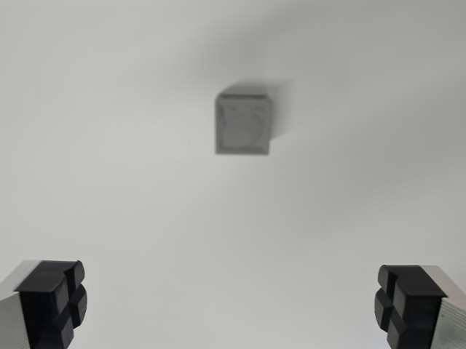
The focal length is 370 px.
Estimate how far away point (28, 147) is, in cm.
42.2
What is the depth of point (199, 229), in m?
0.448
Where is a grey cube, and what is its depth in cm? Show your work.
Position in the image: (243, 115)
Edge pixels: (215, 124), (271, 124)
Size in pixels = 271 - 215 = 56 px
Real size: about 5.4 cm
Distance = focal length * real size / size in pixels = 370 * 5.4 / 56 = 35.7 cm
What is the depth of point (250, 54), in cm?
38.7
